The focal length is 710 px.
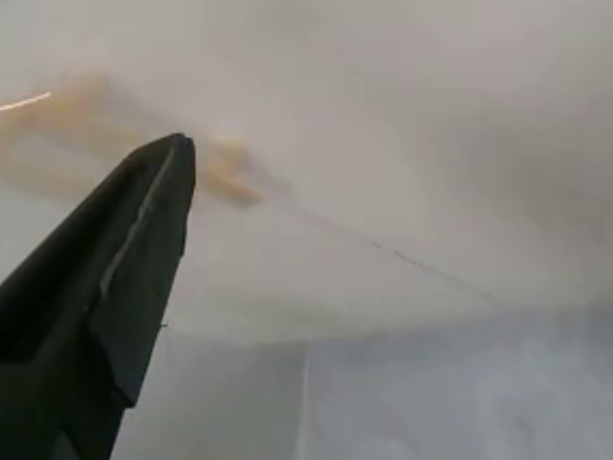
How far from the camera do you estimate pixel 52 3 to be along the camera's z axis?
28.5cm

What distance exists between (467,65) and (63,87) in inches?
7.51

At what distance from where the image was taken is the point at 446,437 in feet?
3.139

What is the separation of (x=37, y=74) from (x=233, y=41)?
0.101 meters

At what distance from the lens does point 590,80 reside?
0.294 m

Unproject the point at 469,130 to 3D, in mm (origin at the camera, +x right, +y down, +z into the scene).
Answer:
(84, -51, 347)

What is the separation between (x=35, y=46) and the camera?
315mm

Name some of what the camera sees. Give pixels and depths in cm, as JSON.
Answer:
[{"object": "gold handle", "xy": [50, 127], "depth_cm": 38.9}]

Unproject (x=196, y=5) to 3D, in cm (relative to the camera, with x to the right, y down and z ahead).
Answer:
(-4.2, -8.8, 27.6)

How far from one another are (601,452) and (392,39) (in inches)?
27.43

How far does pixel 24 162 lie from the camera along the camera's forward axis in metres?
0.434

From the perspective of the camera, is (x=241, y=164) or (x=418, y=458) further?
(x=418, y=458)

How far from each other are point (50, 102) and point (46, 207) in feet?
0.500

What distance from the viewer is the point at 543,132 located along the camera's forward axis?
34.0 cm

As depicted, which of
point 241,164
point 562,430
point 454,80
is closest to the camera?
point 454,80

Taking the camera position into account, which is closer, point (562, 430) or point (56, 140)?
point (56, 140)

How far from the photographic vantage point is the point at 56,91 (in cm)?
35.1

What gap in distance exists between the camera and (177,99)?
1.136 feet
